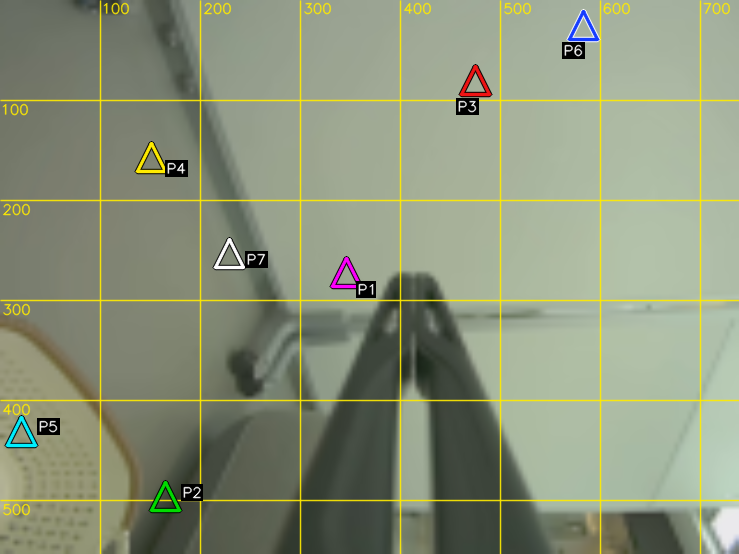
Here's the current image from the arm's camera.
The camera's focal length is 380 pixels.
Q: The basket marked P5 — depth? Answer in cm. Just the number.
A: 42.8
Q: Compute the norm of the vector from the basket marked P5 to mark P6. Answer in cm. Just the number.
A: 94.9
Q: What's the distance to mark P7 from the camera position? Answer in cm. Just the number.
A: 92.0
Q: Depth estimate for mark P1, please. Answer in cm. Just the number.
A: 92.6
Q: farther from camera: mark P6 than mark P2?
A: no
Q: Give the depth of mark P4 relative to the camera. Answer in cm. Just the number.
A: 68.8
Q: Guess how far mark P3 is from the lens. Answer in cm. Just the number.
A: 64.4
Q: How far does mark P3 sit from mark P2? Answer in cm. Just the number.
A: 92.2
